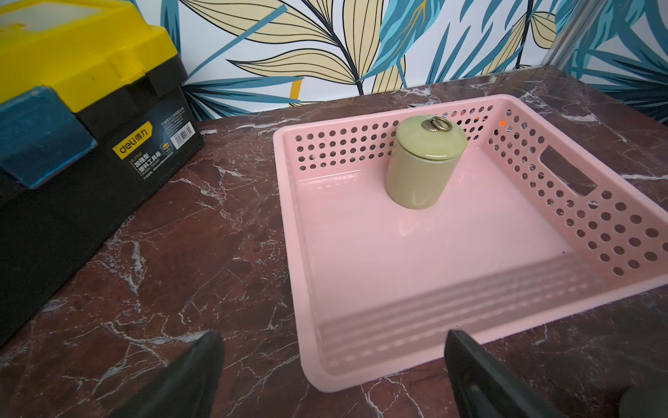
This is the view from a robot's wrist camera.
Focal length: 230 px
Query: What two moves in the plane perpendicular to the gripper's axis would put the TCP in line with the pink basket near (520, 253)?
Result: Right: 22.4 centimeters / down: 8.3 centimeters
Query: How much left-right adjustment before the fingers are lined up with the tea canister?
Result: Right: 10.5 centimeters
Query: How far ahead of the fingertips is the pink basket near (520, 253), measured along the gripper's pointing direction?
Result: 16.4 centimeters
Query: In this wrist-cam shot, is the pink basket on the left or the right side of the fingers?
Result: Right
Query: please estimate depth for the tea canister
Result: 25.3 centimeters
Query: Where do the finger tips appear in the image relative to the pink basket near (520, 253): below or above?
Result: Below
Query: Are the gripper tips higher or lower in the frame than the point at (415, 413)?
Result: Higher
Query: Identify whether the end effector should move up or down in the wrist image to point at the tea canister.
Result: Up
